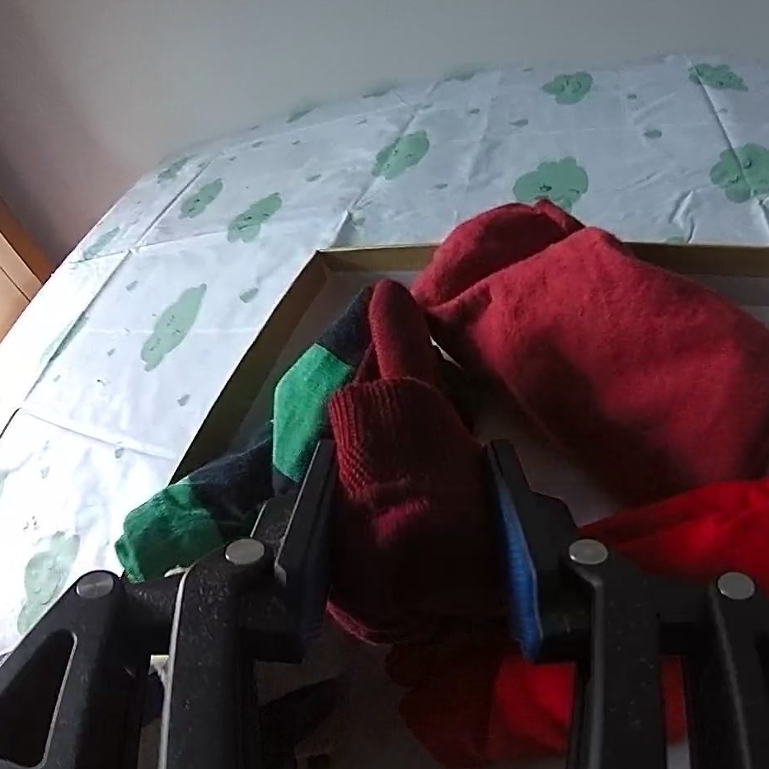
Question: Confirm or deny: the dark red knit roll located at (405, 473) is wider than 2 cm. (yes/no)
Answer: yes

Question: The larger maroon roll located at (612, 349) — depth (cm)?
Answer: 12.9

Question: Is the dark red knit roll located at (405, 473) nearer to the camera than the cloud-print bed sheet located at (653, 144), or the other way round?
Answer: dark red knit roll

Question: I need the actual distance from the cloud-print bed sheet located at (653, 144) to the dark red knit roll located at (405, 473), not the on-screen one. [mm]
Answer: 281

